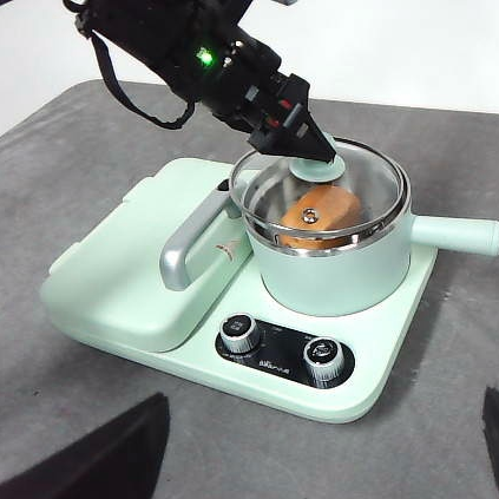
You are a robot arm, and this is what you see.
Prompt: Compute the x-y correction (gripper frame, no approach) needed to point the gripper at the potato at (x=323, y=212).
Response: Left: 2 mm, then down: 43 mm.

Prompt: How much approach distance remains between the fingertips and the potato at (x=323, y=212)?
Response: 361 mm.

